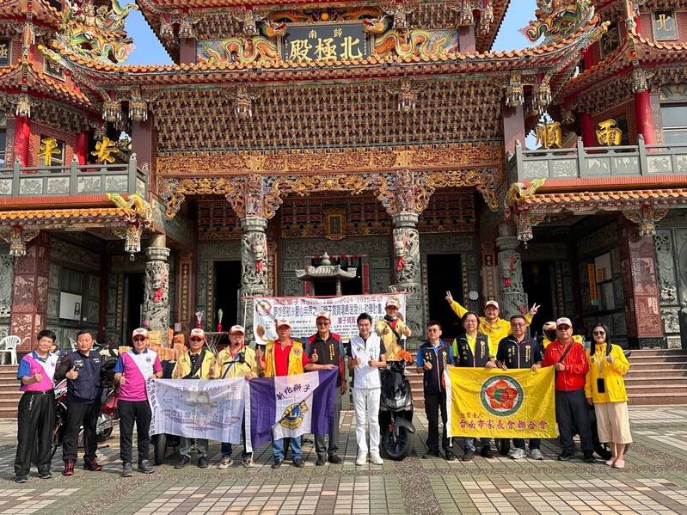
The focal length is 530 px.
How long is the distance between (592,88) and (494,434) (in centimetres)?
1203

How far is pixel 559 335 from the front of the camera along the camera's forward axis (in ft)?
21.6

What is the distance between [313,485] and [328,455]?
1.02m

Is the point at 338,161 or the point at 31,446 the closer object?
the point at 31,446

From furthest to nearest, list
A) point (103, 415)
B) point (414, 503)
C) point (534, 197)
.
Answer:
point (534, 197) → point (103, 415) → point (414, 503)

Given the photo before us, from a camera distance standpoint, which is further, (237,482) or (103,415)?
(103,415)

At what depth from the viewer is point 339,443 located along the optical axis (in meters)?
7.32

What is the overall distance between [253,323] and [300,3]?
28.4 feet

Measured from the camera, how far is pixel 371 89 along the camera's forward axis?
12969mm

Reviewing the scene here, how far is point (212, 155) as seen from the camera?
13.8m

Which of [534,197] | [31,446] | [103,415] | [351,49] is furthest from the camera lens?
[351,49]

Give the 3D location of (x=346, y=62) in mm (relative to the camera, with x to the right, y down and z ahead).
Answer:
(60, -4557, 12367)

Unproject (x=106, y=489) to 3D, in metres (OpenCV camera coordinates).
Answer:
(-2.41, 2.36, 5.38)

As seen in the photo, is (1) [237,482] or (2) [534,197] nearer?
(1) [237,482]

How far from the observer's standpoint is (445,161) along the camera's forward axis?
533 inches

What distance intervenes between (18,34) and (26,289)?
25.9 ft

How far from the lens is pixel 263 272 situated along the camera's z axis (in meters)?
13.1

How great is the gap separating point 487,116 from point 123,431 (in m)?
11.0

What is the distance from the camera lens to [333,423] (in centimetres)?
636

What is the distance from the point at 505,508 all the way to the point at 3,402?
1030 cm

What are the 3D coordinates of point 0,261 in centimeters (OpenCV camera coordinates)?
(-878, 11, 1355)

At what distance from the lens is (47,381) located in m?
6.12

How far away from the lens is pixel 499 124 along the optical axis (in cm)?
1336
